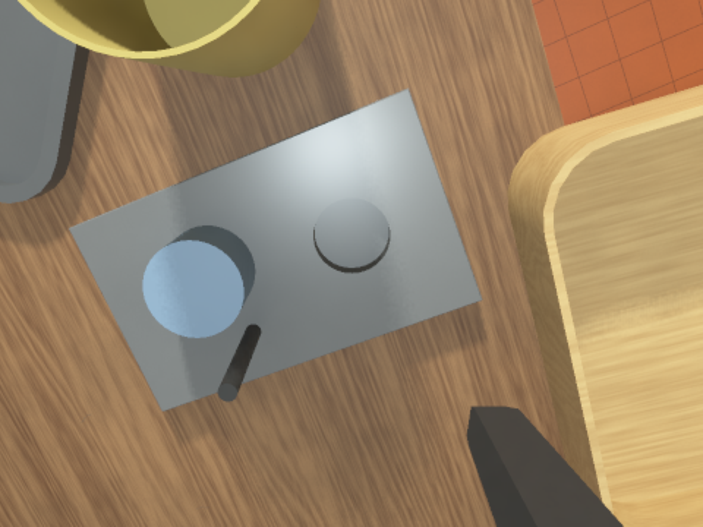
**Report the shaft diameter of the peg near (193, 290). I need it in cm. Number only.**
4

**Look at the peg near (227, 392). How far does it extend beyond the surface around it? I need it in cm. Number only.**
6

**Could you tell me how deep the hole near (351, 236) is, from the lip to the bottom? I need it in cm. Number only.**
1

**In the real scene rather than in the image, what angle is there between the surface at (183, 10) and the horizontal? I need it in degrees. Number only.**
0

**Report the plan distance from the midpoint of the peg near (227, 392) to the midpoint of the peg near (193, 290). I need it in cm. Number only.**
3

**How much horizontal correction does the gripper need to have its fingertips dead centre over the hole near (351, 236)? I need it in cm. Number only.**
2

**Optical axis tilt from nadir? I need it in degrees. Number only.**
15

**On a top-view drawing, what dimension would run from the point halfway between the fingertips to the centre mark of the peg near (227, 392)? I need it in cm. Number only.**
6

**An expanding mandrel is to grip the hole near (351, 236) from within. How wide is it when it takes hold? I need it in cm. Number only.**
3

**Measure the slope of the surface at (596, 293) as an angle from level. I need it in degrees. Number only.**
0

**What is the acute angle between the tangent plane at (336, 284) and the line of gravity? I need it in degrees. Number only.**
90

